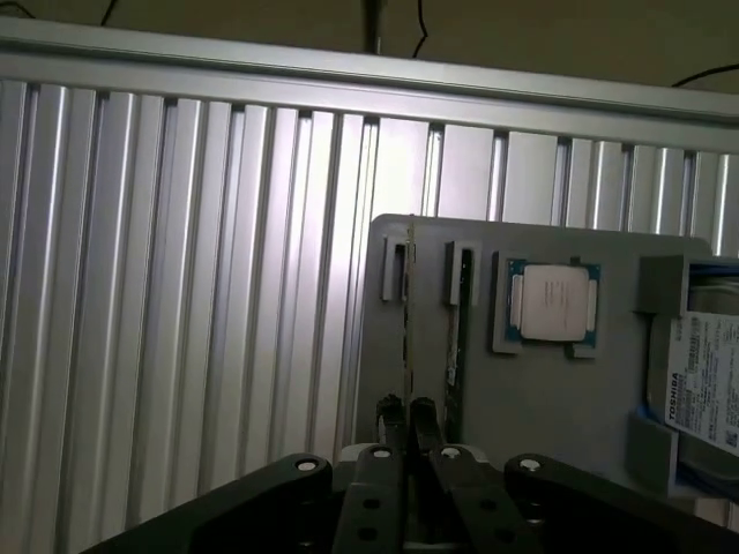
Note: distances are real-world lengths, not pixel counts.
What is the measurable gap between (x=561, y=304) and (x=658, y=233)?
8.6cm

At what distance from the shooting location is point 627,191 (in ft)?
0.914

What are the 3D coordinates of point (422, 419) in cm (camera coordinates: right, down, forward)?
(1.6, 4.1, 13.7)

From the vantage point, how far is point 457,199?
10.71 inches

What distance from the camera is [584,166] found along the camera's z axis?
0.905ft

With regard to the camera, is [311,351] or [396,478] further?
[311,351]

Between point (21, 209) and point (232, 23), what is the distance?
0.988m

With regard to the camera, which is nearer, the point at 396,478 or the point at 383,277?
the point at 396,478

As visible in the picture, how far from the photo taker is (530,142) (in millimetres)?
275

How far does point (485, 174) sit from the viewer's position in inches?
10.76

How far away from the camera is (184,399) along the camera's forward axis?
267 mm

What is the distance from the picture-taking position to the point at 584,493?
89 mm

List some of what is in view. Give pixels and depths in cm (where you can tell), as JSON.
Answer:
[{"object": "hard drive", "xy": [704, 381], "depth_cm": 21.6}, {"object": "processor chip", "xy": [552, 302], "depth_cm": 25.1}, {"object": "grey parts holder", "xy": [543, 398], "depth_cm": 26.4}, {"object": "ribbed metal table", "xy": [174, 289], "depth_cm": 26.8}, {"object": "ram", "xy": [407, 324]}]

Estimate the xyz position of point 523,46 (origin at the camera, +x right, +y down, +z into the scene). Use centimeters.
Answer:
(38.5, -58.5, 111.8)

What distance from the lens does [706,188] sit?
279mm

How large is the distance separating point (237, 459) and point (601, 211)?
0.869ft

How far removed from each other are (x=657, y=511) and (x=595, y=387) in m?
0.201
